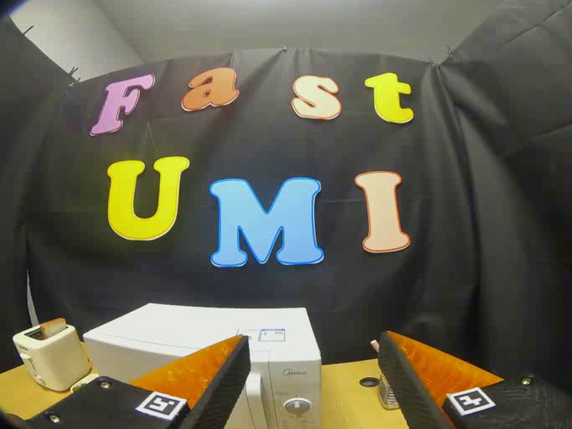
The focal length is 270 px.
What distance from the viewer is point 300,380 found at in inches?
11.74

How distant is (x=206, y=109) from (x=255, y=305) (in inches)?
30.01

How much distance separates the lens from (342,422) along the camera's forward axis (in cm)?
36.8

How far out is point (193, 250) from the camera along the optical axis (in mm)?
787

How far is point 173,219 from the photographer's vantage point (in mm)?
801

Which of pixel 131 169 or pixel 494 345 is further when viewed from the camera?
pixel 131 169

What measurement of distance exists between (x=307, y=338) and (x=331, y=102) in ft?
2.761

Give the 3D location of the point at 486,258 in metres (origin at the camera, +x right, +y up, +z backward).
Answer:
(0.526, -0.127, -0.574)

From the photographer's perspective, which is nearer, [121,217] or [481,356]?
[481,356]

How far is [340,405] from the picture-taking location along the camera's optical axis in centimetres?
43.6

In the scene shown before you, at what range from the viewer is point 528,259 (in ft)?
1.501

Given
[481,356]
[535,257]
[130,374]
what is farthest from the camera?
[481,356]

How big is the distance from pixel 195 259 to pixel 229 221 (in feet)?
0.546

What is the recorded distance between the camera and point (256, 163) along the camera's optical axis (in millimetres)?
835

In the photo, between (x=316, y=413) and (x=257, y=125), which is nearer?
(x=316, y=413)

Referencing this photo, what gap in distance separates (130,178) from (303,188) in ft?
1.921

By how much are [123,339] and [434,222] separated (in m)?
0.858

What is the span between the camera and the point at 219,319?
46.3 cm

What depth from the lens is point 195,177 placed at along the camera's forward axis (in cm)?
82.9

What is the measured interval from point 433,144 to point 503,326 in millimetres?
685

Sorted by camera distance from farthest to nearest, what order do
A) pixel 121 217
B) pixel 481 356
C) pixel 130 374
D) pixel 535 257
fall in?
1. pixel 121 217
2. pixel 481 356
3. pixel 535 257
4. pixel 130 374

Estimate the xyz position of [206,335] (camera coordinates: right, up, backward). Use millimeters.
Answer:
(-129, -211, -375)

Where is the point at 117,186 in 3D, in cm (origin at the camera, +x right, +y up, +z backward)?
(-57.9, 11.7, -81.1)
